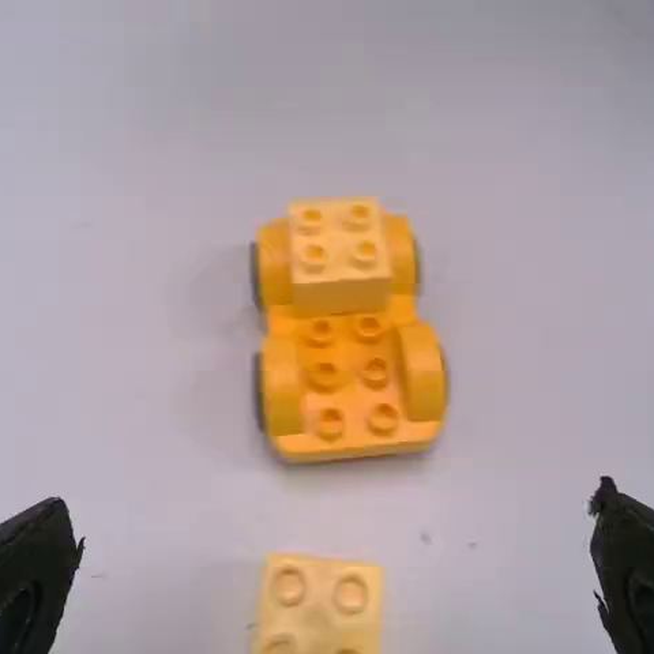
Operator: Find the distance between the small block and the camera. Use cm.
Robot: From where the picture was taken, the small block is about 13.2 cm away.
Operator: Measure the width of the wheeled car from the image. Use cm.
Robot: The wheeled car is approximately 5.5 cm in width.
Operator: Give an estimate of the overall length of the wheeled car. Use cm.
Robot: The longest measurement of the wheeled car is around 8.8 cm.
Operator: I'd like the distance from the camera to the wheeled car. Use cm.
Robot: Along the camera's viewing axis, the wheeled car is 17.8 cm out.
